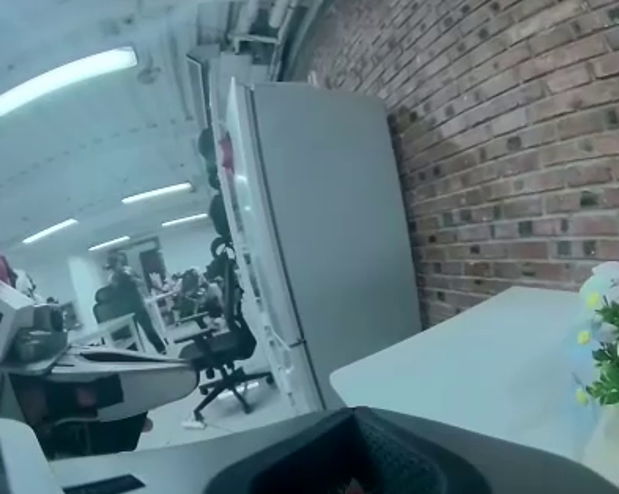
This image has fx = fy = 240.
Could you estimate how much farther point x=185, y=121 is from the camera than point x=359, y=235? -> about 81.9 inches
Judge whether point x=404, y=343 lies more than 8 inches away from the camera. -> yep
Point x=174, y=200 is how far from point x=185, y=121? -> about 47.3 inches
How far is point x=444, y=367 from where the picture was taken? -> about 11.1 inches
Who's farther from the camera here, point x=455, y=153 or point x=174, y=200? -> point x=174, y=200
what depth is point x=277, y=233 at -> about 27.7 inches
